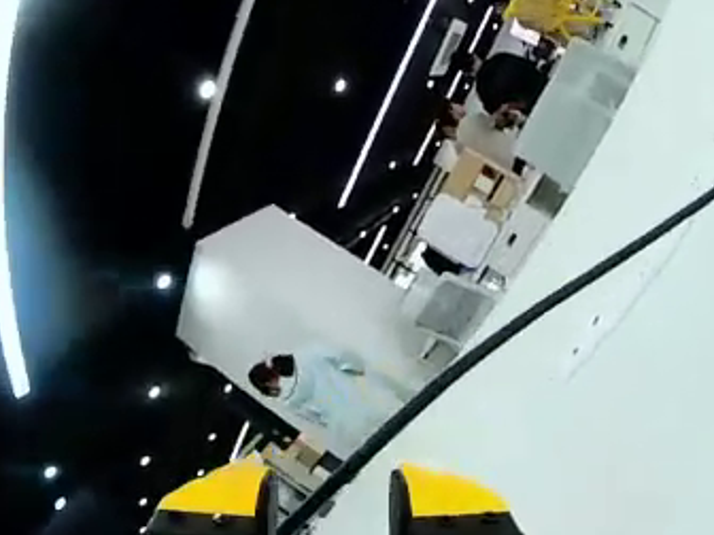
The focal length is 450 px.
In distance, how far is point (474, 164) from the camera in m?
3.025

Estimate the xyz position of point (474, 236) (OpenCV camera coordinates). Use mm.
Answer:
(646, -164, 2394)

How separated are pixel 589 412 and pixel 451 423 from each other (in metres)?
0.451

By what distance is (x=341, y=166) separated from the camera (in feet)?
16.587

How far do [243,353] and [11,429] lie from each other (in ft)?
6.952

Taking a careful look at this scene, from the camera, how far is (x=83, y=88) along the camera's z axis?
2018 millimetres

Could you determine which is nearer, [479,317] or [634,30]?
[634,30]

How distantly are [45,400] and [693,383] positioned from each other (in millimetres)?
4000

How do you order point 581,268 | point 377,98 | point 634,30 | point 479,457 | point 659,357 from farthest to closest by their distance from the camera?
point 377,98 → point 634,30 → point 581,268 → point 479,457 → point 659,357

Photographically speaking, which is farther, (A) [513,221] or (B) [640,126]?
(A) [513,221]

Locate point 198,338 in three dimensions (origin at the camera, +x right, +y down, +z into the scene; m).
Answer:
(-1.299, 0.598, 3.512)

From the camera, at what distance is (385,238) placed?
5.214 meters

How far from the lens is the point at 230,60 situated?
2517 mm

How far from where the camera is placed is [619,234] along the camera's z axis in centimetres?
43.6

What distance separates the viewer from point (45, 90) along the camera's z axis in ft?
5.900

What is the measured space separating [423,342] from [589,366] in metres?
2.971

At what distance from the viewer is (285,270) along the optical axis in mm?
3316

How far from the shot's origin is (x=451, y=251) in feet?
7.970

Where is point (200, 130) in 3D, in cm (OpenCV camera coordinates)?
(-116.4, -102.6, 310.6)

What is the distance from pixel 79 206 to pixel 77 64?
953 millimetres

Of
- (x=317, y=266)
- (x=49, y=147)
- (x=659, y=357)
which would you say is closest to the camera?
(x=659, y=357)

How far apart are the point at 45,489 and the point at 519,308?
4.843m

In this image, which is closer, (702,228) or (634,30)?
(702,228)
